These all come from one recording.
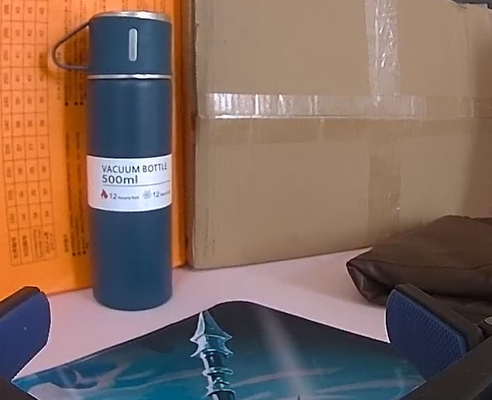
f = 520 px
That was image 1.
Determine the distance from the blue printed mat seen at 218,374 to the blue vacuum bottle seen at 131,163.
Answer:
16 cm.
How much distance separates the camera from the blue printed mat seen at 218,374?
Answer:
30 cm.
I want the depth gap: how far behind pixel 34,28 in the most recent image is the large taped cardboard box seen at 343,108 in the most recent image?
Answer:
14 cm.
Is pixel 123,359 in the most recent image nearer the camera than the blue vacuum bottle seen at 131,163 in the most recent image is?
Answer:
Yes.
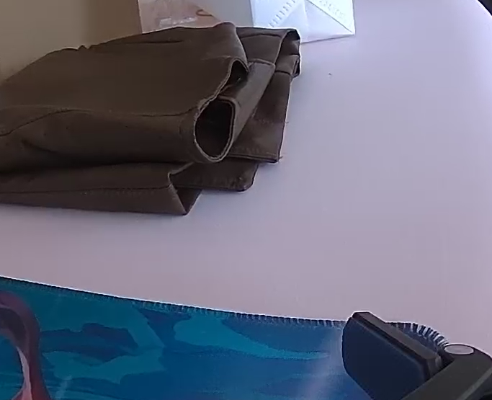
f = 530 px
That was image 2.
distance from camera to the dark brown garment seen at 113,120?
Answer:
25 cm.
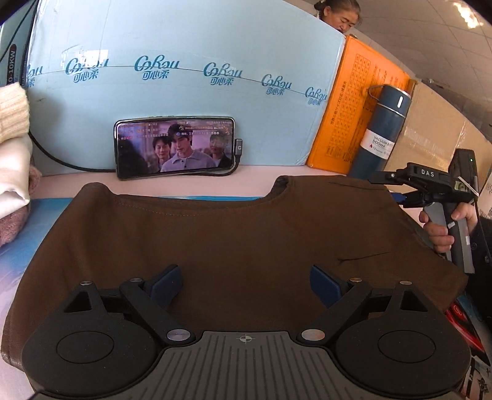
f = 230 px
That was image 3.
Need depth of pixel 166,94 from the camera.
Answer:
25 cm.
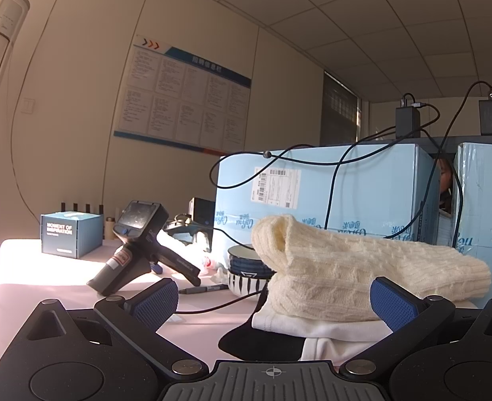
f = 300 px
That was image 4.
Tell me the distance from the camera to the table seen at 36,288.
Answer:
38 cm.
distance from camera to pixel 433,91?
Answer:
327 cm.
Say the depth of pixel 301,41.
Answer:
285 cm.
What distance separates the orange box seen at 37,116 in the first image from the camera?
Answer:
38 cm.
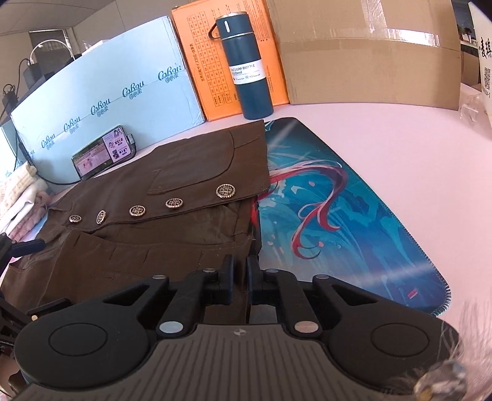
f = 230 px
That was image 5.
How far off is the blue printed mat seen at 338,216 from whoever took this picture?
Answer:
20 cm.
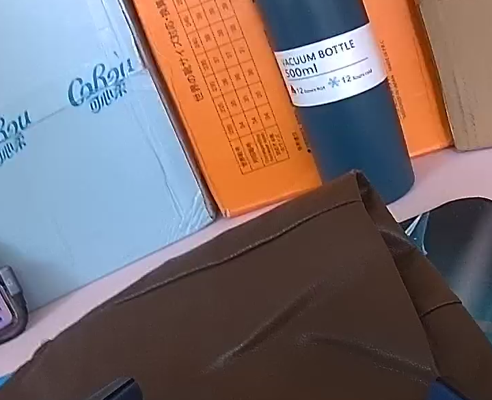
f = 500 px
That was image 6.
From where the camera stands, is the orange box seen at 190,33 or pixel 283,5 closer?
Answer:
Pixel 283,5.
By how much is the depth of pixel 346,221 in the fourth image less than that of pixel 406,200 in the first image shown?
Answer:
10 cm.
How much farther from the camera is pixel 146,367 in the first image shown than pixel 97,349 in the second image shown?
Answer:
11 cm.
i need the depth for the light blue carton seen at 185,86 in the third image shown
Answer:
25 cm.
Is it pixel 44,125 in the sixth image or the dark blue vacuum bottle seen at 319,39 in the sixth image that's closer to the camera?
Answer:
The dark blue vacuum bottle seen at 319,39 in the sixth image.
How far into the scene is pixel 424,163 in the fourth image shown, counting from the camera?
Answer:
39 cm.
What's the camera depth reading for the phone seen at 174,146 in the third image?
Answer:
28 cm.
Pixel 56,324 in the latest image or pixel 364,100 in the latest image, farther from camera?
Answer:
Pixel 56,324 in the latest image.
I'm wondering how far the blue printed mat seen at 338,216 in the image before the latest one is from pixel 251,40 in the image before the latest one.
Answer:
36 cm.
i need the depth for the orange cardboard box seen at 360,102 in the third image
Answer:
39 cm.
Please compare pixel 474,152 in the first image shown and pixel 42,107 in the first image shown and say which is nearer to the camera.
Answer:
Pixel 42,107 in the first image shown.
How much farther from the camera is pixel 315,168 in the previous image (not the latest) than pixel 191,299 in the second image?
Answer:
5 cm.
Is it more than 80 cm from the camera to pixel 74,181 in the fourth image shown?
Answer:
Yes.
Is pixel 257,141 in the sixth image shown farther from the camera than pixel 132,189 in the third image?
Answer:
Yes.
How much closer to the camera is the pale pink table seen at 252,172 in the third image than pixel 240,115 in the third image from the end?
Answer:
223 cm.
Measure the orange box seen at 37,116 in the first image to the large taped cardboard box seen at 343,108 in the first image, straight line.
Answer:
29 cm.
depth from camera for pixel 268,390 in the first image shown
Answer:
28 cm.
